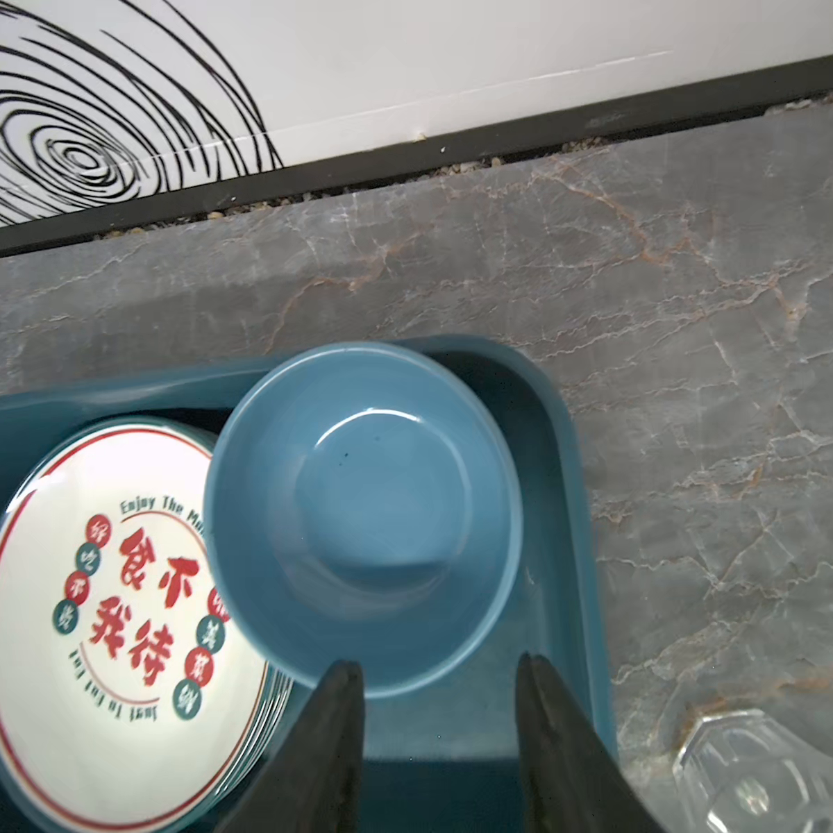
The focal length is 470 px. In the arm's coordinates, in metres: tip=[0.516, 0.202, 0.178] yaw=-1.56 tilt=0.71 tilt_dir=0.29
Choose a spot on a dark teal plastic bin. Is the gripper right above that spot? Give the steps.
Dark teal plastic bin: pixel (439, 744)
Going straight down, the gripper lands at: (475, 616)
Gap right in the picture ≈ -0.033 m
Gap up in the picture ≈ -0.076 m
Picture right, in the arm's axes = (cos(yaw), sin(yaw)) = (cos(-1.56), sin(-1.56)) = (0.011, -1.000)
Picture up, in the arm's axes = (-sin(yaw), cos(yaw)) = (1.000, 0.011)
Move = gap right · picture right + gap up · picture up = -0.033 · (0.011, -1.000) + (-0.076) · (1.000, 0.011) = (-0.076, 0.032) m
Goal = tip + move = (0.516, 0.202) + (-0.076, 0.032) = (0.440, 0.234) m
Distance to move = √((-0.076)² + 0.032²) = 0.082 m
Lined up (within 0.02 m)? 0.082 ≥ 0.02, so no
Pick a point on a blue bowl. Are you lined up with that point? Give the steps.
Blue bowl: pixel (361, 484)
Going straight down, the gripper lands at: (475, 616)
Gap right in the picture ≈ -0.054 m
Gap up in the picture ≈ 0.044 m
Picture right, in the arm's axes = (cos(yaw), sin(yaw)) = (cos(-1.56), sin(-1.56)) = (0.011, -1.000)
Picture up, in the arm's axes = (-sin(yaw), cos(yaw)) = (1.000, 0.011)
Move = gap right · picture right + gap up · picture up = -0.054 · (0.011, -1.000) + 0.044 · (1.000, 0.011) = (0.043, 0.054) m
Goal = tip + move = (0.516, 0.202) + (0.043, 0.054) = (0.559, 0.256) m
Distance to move = √(0.043² + 0.054²) = 0.069 m
Lined up (within 0.02 m)? 0.069 ≥ 0.02, so no
